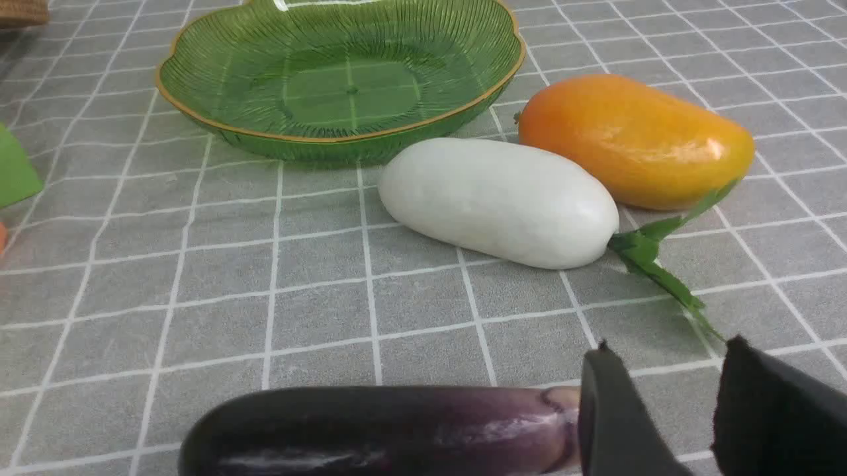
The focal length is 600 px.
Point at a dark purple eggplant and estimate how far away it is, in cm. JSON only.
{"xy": [397, 430], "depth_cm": 18.6}
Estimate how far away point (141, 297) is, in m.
0.296
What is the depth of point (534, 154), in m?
0.293
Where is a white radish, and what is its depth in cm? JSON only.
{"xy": [502, 202], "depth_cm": 27.5}
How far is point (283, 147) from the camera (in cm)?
34.3
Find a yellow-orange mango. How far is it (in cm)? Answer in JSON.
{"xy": [635, 142], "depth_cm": 30.0}
